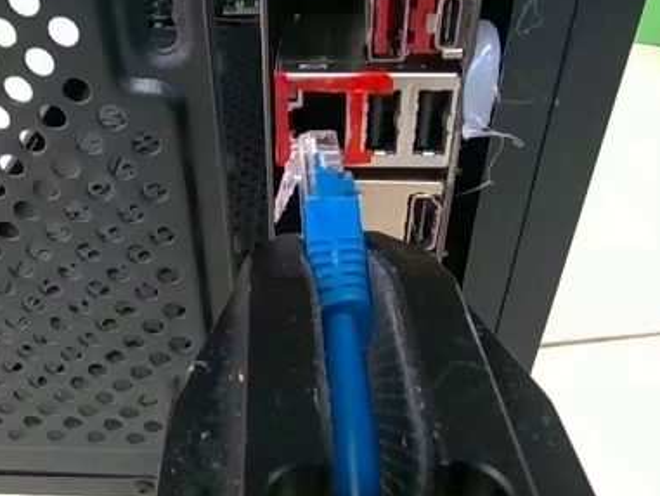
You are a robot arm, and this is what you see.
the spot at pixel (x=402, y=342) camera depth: 7.1 centimeters
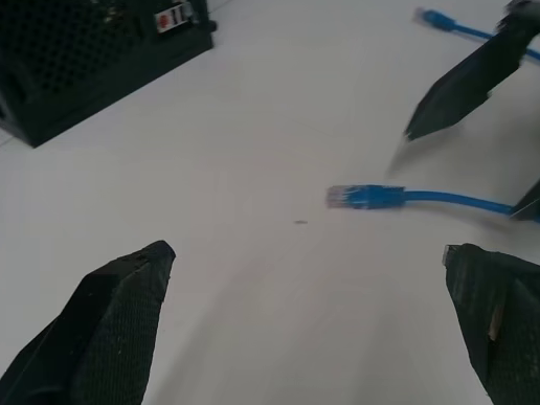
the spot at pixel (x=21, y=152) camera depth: 28.7 centimeters
